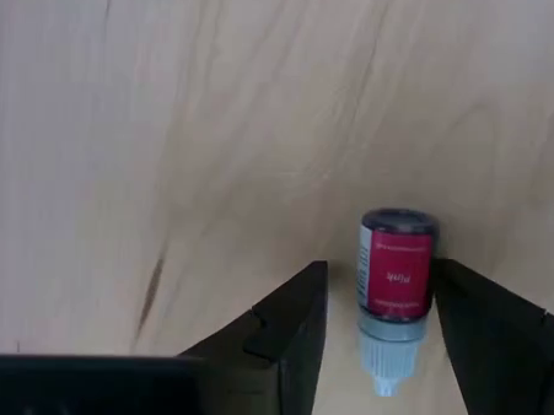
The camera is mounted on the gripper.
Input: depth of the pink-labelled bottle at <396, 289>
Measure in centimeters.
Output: 10 centimetres
